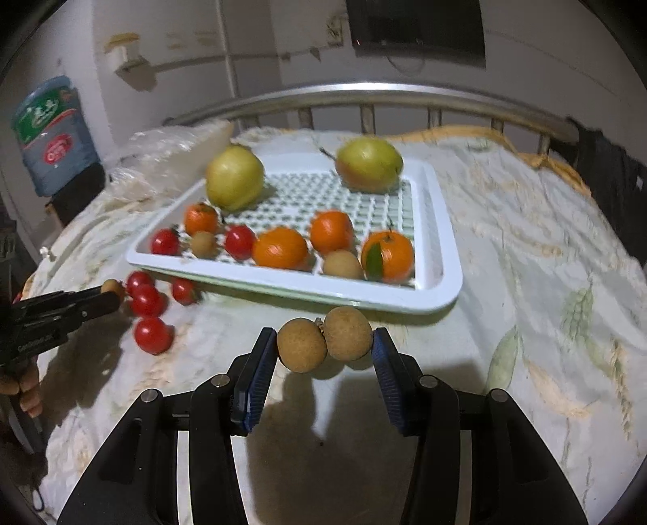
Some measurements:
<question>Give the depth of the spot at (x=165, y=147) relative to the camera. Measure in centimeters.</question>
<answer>27.6 cm</answer>
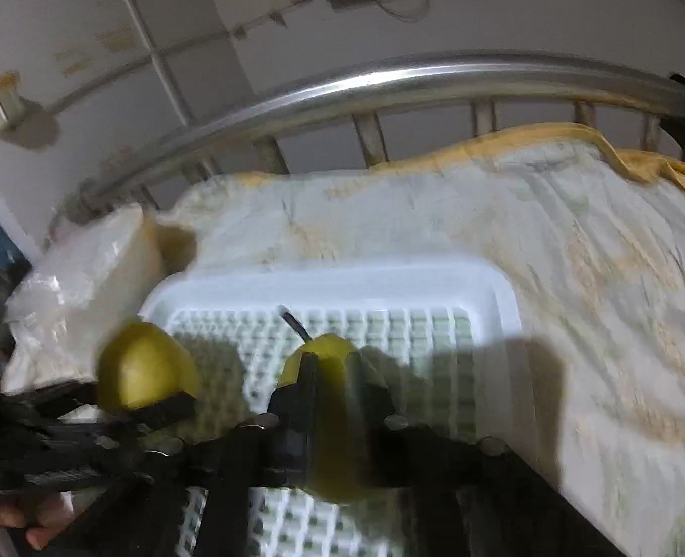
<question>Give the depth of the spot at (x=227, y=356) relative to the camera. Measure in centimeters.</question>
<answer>23.2 cm</answer>
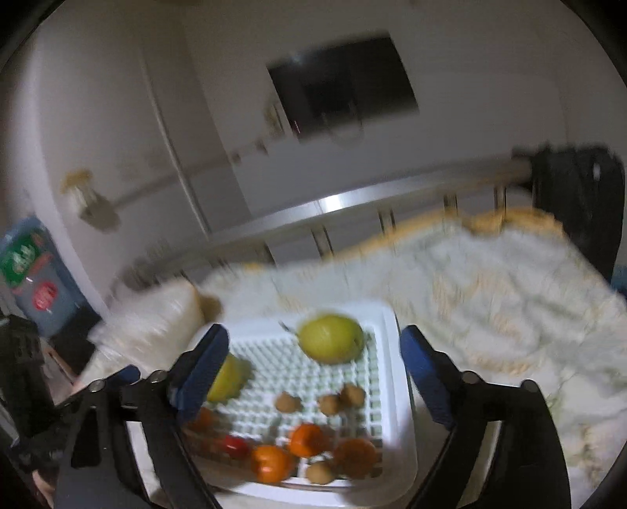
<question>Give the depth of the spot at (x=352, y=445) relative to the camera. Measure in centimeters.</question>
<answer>15.6 cm</answer>
